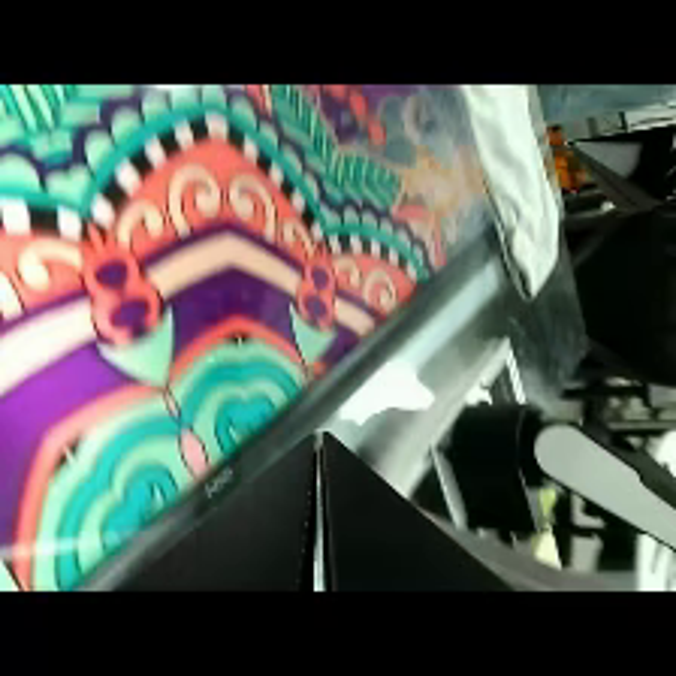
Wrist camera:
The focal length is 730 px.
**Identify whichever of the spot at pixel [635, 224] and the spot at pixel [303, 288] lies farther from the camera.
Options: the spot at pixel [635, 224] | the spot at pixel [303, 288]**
the spot at pixel [635, 224]

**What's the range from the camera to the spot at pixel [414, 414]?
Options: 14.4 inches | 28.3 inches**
28.3 inches

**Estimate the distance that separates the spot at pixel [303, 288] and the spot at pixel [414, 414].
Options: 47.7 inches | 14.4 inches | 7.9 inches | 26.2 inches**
7.9 inches

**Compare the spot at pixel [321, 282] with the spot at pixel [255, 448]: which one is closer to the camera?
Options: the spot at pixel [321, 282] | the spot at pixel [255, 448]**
the spot at pixel [255, 448]

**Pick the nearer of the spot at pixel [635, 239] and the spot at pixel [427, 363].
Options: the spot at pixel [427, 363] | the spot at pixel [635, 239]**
the spot at pixel [427, 363]

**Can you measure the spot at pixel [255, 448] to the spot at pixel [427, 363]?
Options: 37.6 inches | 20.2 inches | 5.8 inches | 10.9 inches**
10.9 inches

